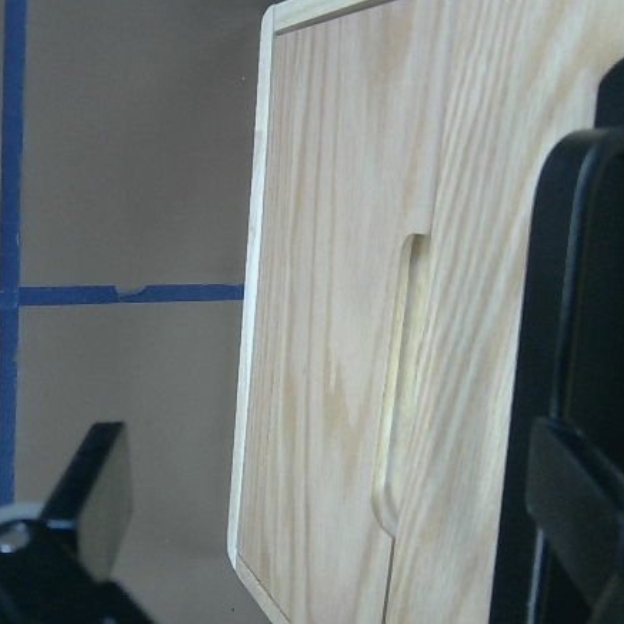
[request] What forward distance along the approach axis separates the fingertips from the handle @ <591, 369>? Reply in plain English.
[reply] The axial distance from the jaws to the handle @ <591, 369> is 0.7 cm.
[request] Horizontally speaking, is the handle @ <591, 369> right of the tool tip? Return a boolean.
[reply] true
